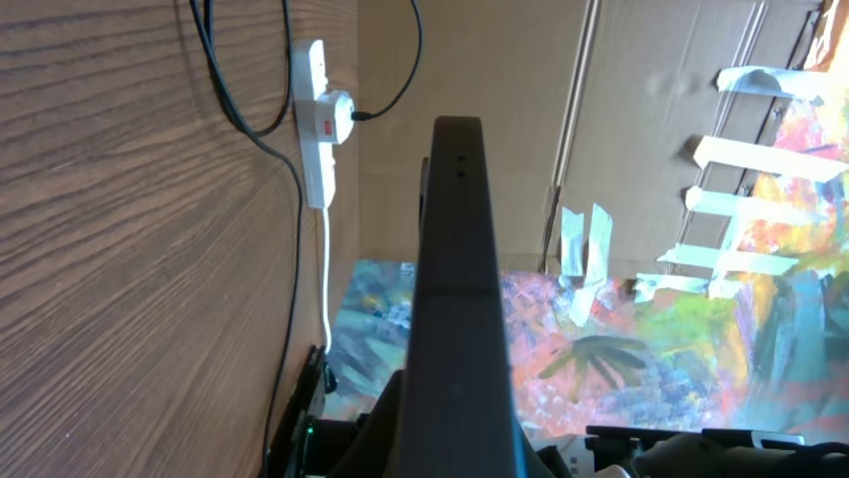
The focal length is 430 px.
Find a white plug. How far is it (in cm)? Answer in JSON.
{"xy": [323, 106], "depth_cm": 47.5}
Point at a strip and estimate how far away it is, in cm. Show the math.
Pixel: (687, 254)
Edges: (666, 252), (791, 267)
Span in the image = √((791 - 666)² + (267 - 252)²) = 126 px
Real span ≈ 32.0 cm
Distance from the camera = focal length · real span / span in the image = 430 · 32.0 / 126 = 109.2 cm
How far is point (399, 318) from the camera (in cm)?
115.5
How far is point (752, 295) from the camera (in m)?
1.09
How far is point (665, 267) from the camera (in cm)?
105.3
